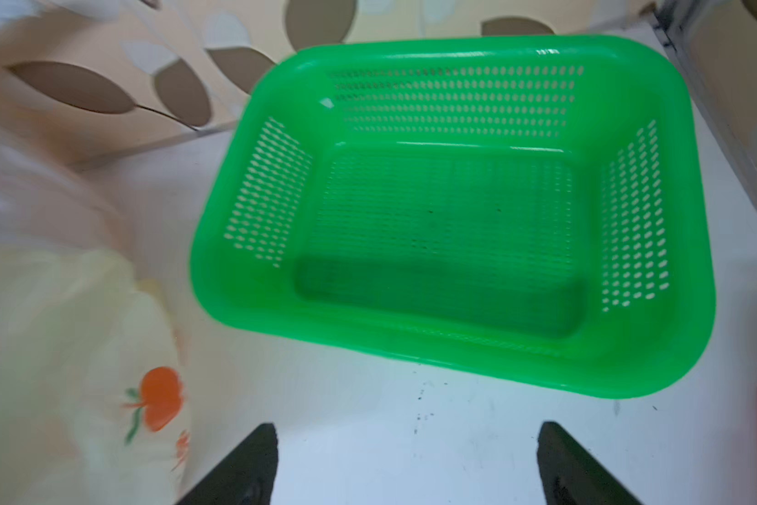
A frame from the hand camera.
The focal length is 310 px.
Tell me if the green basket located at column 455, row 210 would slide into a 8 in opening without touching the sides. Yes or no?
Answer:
No
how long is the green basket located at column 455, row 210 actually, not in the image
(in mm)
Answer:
388 mm
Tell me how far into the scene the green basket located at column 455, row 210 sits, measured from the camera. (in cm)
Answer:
33.4 cm
